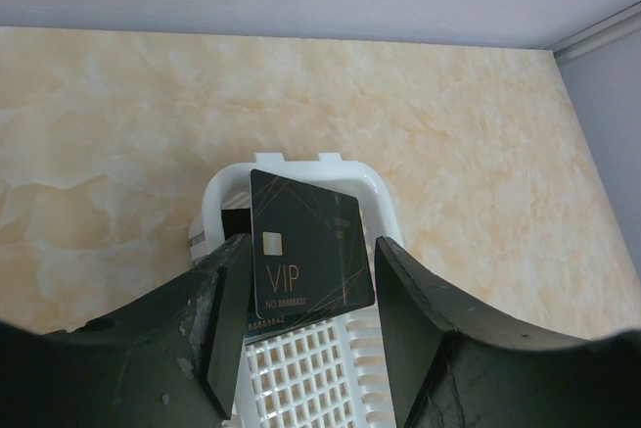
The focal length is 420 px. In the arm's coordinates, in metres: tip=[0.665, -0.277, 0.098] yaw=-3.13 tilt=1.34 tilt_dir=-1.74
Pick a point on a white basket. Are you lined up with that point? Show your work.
White basket: at (313, 383)
Spot straight below the gripper: (289, 255)
Offset right in the image: about 0.050 m
Offset up in the image: about -0.045 m
Image right, in the arm's axes = (cos(yaw), sin(yaw)) = (cos(-3.13), sin(-3.13)) = (-1.000, -0.012)
Image up, in the arm's axes = (-sin(yaw), cos(yaw)) = (0.012, -1.000)
Move = offset right * image right + offset up * image up = 0.050 * (-1.000, -0.012) + (-0.045) * (0.012, -1.000) = (-0.051, 0.044) m
Goal = tip + move = (0.665, -0.277) + (-0.051, 0.044) = (0.614, -0.233) m
Length of the move = sqrt((-0.051)^2 + 0.044^2) = 0.067 m
Lined up (within 0.02 m)? 0.067 >= 0.02, so no
